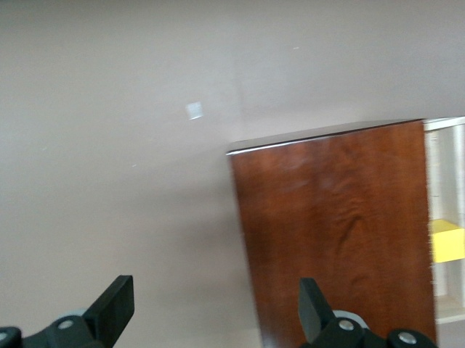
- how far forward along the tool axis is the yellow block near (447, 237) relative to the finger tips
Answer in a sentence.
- The forward offset of the yellow block near (447, 237) from the gripper's fingertips along the approach axis is 10.2 in.
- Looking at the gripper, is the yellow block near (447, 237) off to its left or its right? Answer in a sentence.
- The lateral correction needed for the yellow block near (447, 237) is to the right.
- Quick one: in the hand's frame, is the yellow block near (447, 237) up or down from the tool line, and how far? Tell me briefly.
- It's 2.1 in down.
